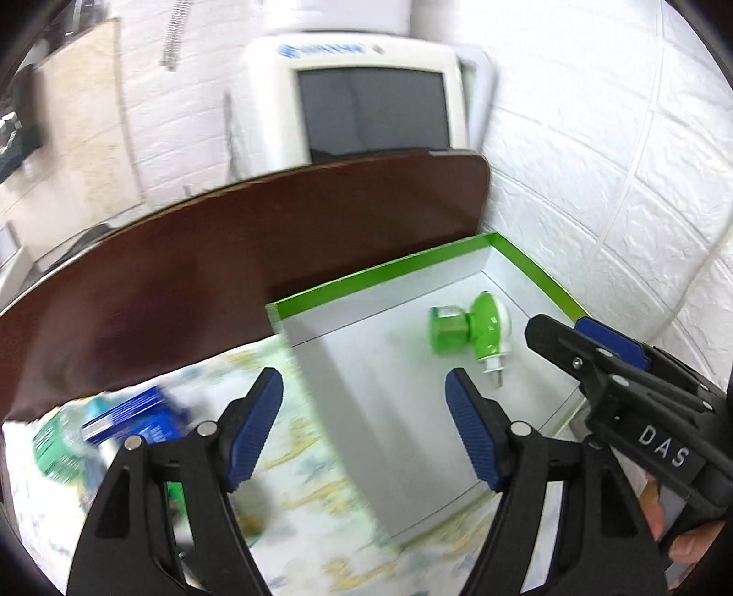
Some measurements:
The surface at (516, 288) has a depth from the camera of 0.32 meters.
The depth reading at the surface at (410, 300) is 0.34 meters.
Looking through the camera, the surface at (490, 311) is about 0.25 meters away.
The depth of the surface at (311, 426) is 0.24 meters.
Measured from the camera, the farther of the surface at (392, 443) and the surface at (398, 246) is the surface at (398, 246).
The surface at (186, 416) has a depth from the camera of 0.21 meters.
